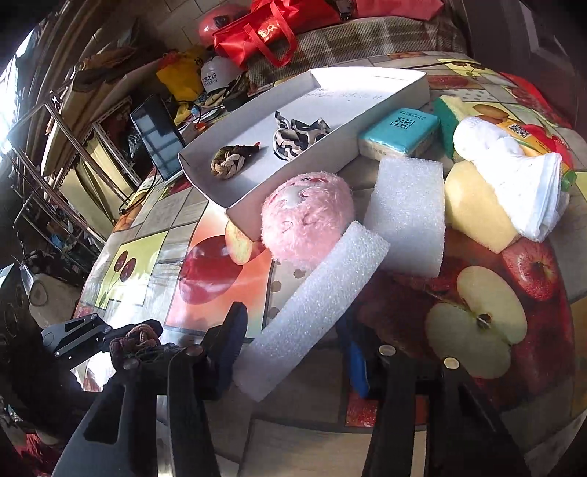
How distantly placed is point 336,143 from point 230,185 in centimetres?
13.4

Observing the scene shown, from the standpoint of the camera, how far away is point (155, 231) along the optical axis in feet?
0.913

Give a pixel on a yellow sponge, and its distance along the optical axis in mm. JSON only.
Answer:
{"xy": [473, 209], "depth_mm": 101}

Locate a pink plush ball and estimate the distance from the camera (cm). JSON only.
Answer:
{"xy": [304, 220], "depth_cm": 11.9}

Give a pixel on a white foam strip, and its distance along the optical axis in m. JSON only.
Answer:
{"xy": [315, 308], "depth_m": 0.086}

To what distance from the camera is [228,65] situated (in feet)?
2.110

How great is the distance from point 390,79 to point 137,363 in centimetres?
38.7

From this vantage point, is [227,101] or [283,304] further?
[227,101]

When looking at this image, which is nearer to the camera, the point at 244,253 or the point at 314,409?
the point at 314,409

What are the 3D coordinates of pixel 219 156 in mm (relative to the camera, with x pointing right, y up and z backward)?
(-94, 121, -268)

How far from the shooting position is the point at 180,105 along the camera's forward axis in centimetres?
79.0

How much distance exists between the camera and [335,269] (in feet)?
0.296

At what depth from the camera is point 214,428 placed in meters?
0.109

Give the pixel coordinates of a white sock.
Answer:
(513, 175)

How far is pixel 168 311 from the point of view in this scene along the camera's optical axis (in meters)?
0.184

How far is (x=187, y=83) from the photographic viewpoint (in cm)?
68.6

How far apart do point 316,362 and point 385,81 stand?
0.354m

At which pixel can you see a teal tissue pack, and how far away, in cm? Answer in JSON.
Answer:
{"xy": [399, 132], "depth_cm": 15.6}

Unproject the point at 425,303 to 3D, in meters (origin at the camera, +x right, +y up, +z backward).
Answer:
(0.075, -0.031, -0.107)

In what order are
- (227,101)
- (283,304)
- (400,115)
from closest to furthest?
(283,304)
(400,115)
(227,101)

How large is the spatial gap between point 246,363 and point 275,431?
0.055 m

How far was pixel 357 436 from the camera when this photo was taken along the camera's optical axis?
82 millimetres
